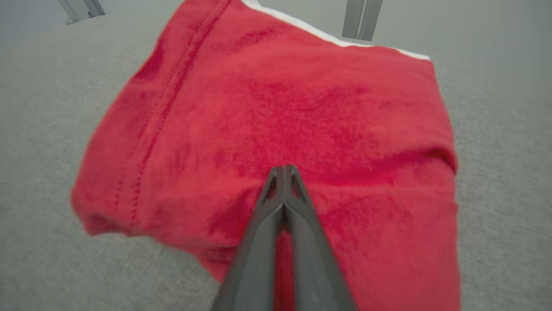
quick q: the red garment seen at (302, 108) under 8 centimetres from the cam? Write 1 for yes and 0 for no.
0
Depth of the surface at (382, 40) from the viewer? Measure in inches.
Approximately 20.1 inches.
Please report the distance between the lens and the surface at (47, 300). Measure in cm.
Approximately 9.7 centimetres.
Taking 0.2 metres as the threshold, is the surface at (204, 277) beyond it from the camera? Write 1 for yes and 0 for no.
0
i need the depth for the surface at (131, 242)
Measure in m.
Approximately 0.110 metres.
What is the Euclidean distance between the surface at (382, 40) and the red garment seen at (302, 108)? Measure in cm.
Approximately 53.7 centimetres.
